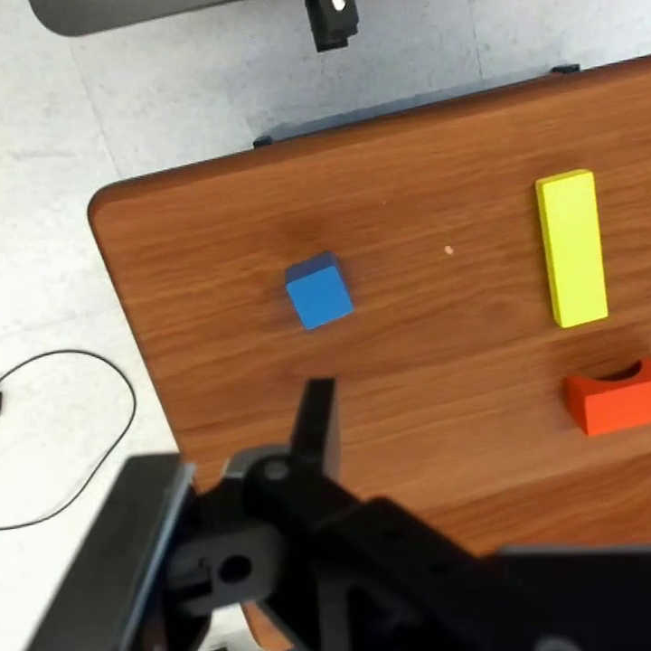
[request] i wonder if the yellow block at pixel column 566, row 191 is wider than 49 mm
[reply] No.
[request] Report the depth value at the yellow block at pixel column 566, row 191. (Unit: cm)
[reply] 37.8 cm.
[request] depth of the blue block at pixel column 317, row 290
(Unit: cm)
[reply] 34.1 cm.
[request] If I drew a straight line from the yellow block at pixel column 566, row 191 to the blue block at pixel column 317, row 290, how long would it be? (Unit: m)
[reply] 0.153 m.
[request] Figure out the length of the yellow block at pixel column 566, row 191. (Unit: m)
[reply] 0.091 m.
